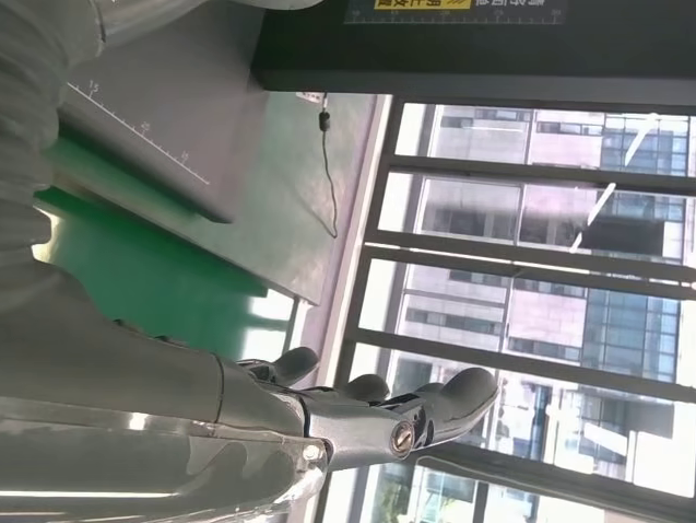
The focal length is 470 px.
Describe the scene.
A grey robotic hand and arm reach across the view indoors, with the picture turned on its side. There is a green floor, dark equipment with ruler markings and a short black cable. Large dark-framed windows on the right look out on a building with many windows.
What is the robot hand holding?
Nothing
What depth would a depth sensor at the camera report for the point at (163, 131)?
0.36 metres
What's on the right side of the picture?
Large dark-framed windows
